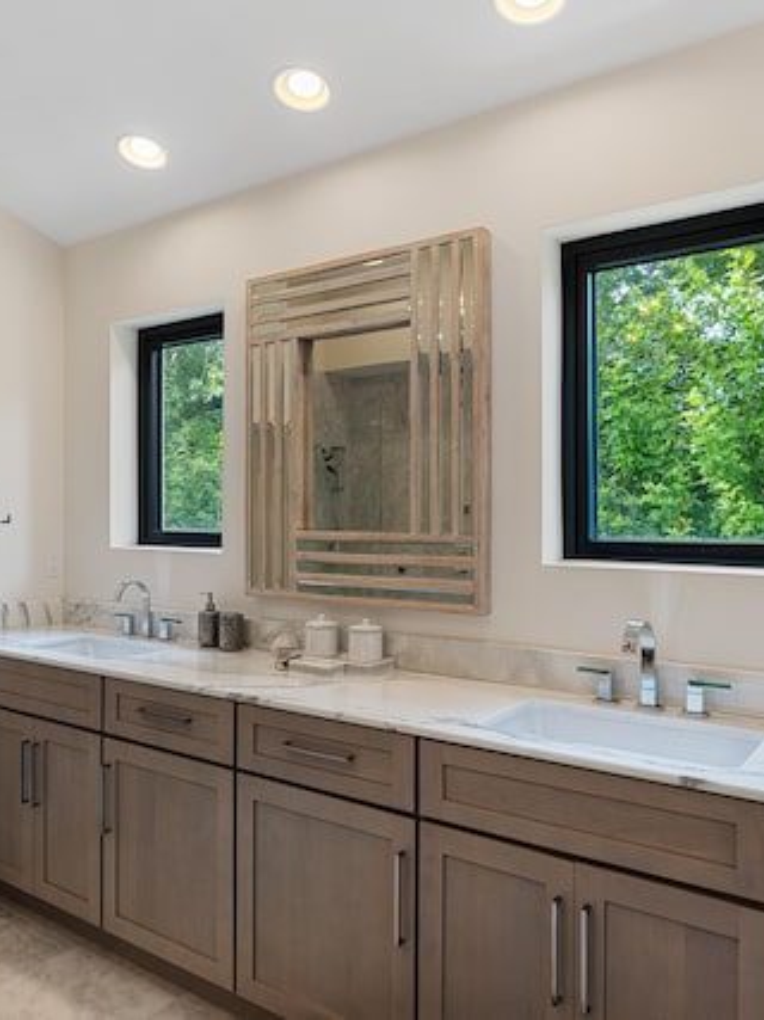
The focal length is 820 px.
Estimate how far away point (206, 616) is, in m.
2.979
